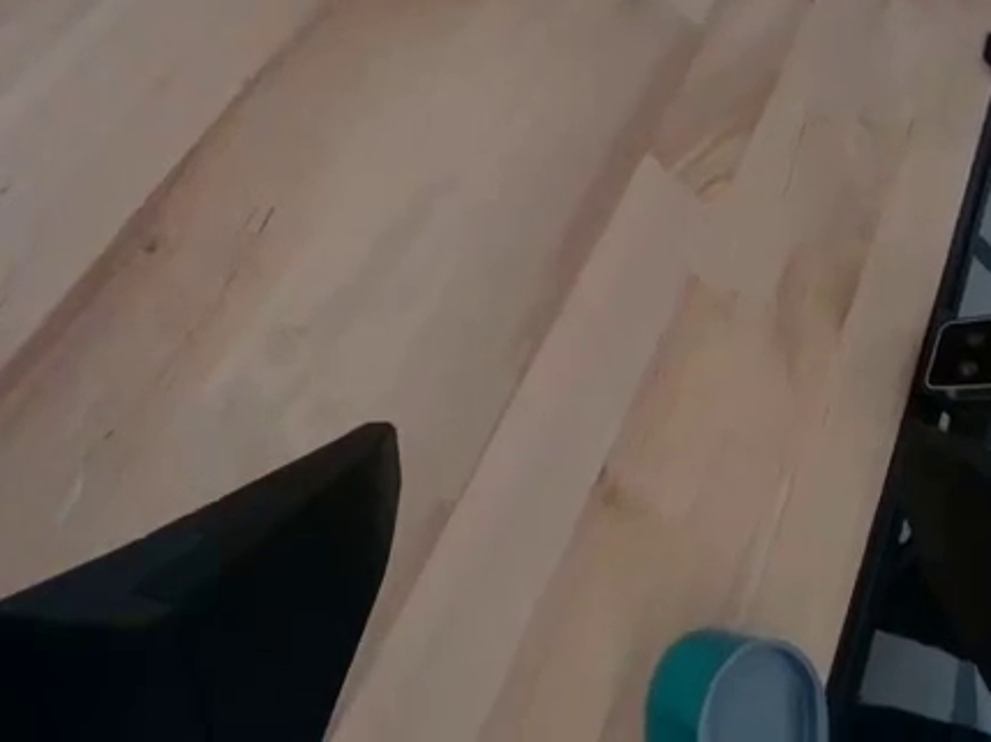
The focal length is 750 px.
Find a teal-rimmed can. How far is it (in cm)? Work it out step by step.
Pixel: (735, 683)
Endpoints: (652, 685), (821, 685)
Size in the image = 821 - 652 = 169 px
Actual size ≈ 6.6 cm
Depth = focal length · actual size / size in the image = 750 · 6.6 / 169 = 29.3 cm
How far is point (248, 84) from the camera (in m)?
0.255
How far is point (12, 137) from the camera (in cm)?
21.8
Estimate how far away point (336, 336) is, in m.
0.255
